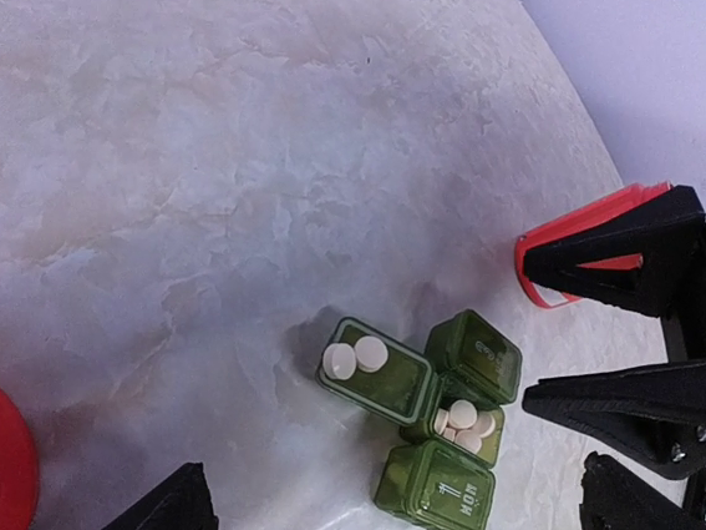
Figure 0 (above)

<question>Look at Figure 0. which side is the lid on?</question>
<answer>right</answer>
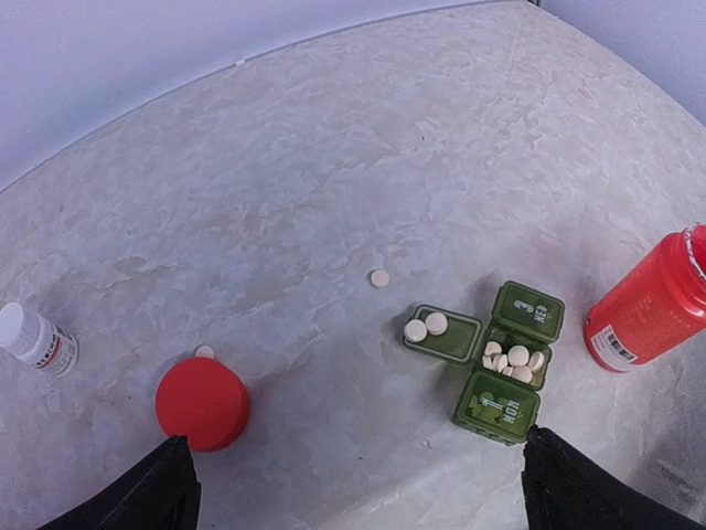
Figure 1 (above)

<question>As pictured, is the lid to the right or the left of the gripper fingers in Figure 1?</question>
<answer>right</answer>
